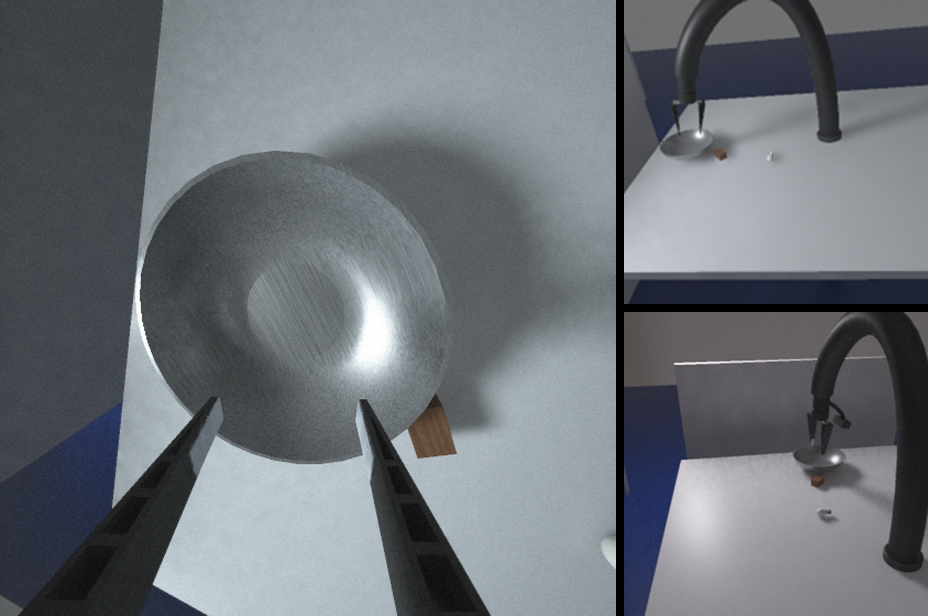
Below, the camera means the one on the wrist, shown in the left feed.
camera depth of the block @ (431, 432) (cm): 15.6
distance camera to the spot at pixel (490, 252) (cm): 14.1
depth at the bowl @ (294, 305) (cm): 17.2
deeper of the spot at pixel (293, 149) and the spot at pixel (195, 592): spot at pixel (195, 592)
range to the spot at pixel (602, 355) (cm): 14.4
Euclidean distance the spot at pixel (293, 149) to the spot at pixel (317, 66) (cm): 4.5
lens-to-spot at pixel (395, 84) distance (cm): 12.8
